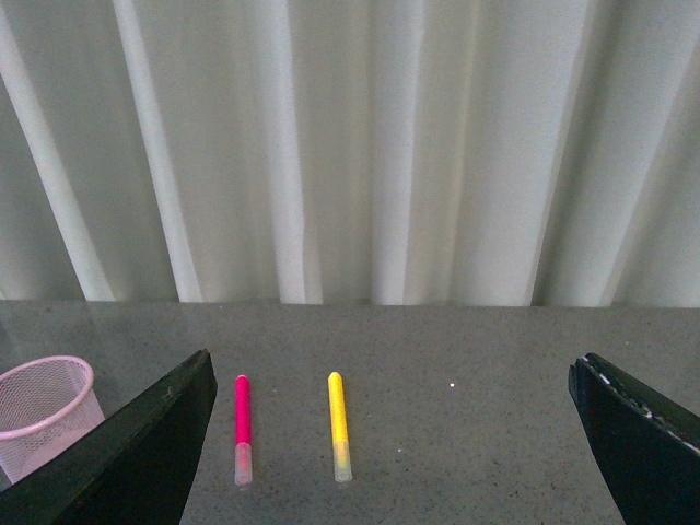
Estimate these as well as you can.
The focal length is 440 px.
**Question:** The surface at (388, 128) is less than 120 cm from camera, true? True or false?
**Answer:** True.

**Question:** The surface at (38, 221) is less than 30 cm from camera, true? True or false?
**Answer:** False.

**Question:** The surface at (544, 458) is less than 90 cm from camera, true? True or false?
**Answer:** True.

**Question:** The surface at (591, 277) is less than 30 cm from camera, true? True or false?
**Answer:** False.

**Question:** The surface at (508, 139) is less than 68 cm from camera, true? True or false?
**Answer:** True.

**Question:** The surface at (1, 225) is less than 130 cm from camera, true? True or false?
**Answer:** True.

